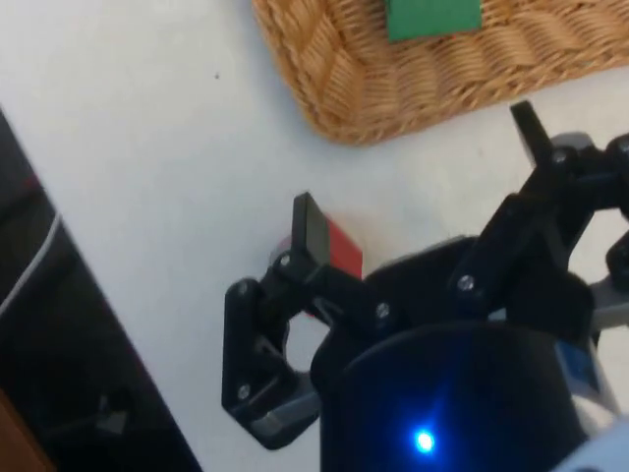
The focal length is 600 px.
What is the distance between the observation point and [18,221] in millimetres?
1395

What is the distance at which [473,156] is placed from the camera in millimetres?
420

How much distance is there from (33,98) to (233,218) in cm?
16.5

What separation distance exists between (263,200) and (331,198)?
5.2cm

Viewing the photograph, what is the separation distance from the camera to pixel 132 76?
0.418m

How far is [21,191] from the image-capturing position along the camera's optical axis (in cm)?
135.9

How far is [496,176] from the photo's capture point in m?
0.425

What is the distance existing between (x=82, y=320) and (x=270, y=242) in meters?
1.222

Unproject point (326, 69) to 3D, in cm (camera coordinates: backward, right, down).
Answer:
(-36.8, 0.6, -10.9)

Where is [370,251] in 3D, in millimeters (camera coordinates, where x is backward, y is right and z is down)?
(-465, 42, 4)

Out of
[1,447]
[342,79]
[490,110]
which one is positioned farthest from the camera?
[1,447]

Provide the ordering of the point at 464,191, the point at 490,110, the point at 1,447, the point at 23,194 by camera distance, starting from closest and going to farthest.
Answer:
the point at 490,110 → the point at 464,191 → the point at 1,447 → the point at 23,194

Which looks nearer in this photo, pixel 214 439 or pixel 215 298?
pixel 215 298

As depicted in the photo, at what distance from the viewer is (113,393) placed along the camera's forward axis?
164.3cm

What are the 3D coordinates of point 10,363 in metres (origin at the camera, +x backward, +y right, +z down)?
(-1.627, -0.826, 0.315)

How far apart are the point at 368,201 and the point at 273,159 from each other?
76mm

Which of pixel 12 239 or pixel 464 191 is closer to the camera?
pixel 464 191

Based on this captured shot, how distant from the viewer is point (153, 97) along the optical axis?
0.424 metres

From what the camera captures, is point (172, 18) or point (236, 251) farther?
point (236, 251)

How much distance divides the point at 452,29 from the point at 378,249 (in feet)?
0.615

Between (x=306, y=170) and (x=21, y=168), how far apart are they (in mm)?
1112

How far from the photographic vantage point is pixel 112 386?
1.639 metres

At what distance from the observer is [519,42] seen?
0.353m
